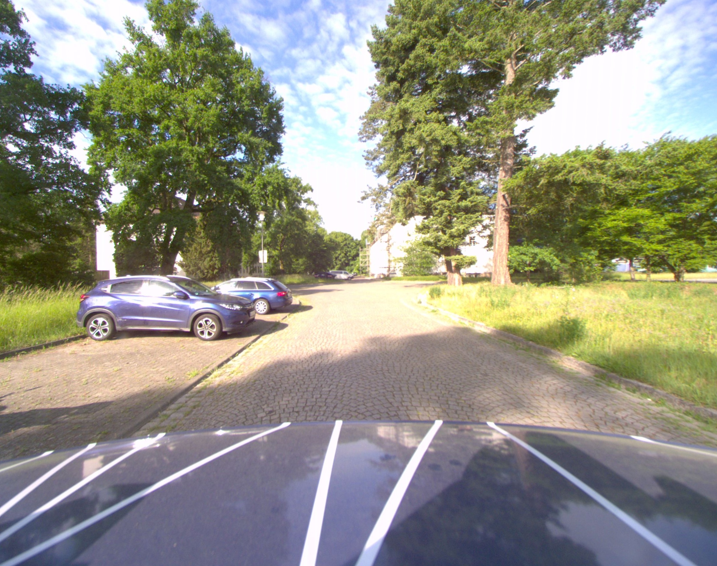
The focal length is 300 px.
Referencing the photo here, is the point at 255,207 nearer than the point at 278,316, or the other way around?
the point at 278,316

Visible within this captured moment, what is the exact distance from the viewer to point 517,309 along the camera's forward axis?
10302mm

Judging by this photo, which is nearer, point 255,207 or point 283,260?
point 255,207

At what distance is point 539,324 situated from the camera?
8.09 meters

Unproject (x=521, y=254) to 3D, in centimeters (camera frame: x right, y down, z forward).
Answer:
(984, -178, 1867)

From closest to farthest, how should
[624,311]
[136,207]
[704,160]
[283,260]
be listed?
[624,311] < [704,160] < [136,207] < [283,260]

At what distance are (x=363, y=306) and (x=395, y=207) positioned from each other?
10062mm

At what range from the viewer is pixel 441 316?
1181 centimetres

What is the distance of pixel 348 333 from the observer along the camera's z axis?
320 inches

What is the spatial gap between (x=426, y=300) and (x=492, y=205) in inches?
426

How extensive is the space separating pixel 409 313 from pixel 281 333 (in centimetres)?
572

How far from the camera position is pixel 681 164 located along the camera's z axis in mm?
22202

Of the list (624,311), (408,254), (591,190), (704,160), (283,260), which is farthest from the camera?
(283,260)

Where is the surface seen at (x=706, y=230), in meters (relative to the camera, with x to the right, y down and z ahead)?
(26.46, -4.04, 24.29)

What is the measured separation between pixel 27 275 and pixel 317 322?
91.5ft

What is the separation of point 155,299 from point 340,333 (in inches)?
214

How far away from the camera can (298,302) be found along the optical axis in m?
16.5

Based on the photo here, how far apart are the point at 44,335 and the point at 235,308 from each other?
460 cm

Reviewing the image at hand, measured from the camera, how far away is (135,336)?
26.3ft

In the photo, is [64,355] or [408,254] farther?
[408,254]

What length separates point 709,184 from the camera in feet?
66.9

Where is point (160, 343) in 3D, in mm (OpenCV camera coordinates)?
(-5056, 1529, 7254)

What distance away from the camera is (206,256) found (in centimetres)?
4308
